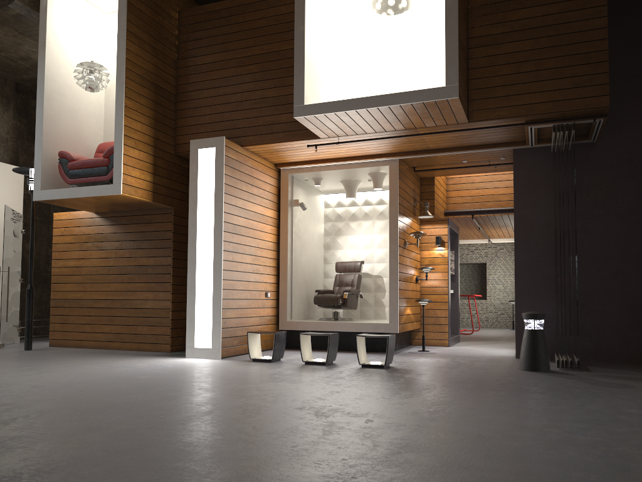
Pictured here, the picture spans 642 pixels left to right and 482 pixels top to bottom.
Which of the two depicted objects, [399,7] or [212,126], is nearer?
[399,7]

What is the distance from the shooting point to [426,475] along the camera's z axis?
2.59m

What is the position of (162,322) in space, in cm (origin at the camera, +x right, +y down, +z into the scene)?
(-243, 82, 853)

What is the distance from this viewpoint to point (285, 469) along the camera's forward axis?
2660mm

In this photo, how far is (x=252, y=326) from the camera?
27.8 ft

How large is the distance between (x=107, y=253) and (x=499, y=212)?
23.5ft

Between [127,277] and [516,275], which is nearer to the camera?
[516,275]

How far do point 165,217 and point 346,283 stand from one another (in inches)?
133

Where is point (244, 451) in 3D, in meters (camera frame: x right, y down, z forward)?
(-0.41, 0.98, 2.97)

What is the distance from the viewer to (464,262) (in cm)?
1751

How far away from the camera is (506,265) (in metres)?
17.0

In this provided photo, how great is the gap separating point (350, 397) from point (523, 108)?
4.32 m

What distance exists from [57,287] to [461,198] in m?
7.76

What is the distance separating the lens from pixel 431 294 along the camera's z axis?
1004 centimetres

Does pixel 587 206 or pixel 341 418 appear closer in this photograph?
pixel 341 418

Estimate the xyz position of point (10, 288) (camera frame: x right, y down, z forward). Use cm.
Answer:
(-525, 33, 941)

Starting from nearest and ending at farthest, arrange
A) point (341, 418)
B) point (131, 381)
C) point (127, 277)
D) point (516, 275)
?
point (341, 418), point (131, 381), point (516, 275), point (127, 277)

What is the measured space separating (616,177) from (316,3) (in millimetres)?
4684

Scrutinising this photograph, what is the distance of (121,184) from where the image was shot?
7.51 metres

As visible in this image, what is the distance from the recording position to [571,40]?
21.7 ft

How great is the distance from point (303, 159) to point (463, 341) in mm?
5182

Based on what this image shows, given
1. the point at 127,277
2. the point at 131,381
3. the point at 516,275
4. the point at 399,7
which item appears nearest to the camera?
the point at 131,381

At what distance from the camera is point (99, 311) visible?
8.99 metres
